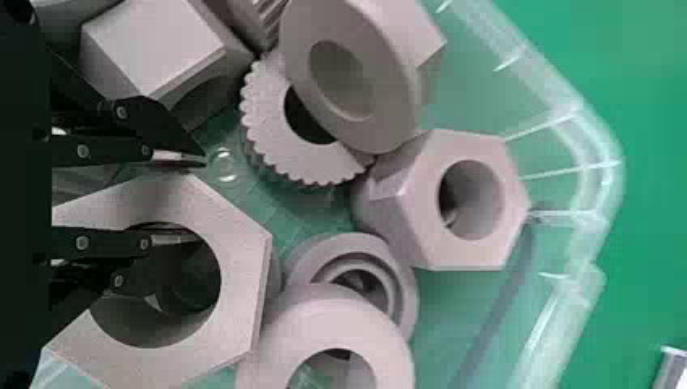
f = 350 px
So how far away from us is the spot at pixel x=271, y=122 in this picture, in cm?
The camera is 23.4 cm from the spot at pixel x=271, y=122.
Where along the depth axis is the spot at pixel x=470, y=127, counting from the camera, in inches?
It's roughly 10.1 in from the lens.
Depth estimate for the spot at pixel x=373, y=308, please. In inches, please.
Approximately 7.5 in.
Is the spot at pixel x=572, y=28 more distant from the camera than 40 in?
No.
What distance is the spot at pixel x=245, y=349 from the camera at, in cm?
Its depth is about 14.6 cm.
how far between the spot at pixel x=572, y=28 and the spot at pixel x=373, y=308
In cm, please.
Estimated: 41.6 cm.
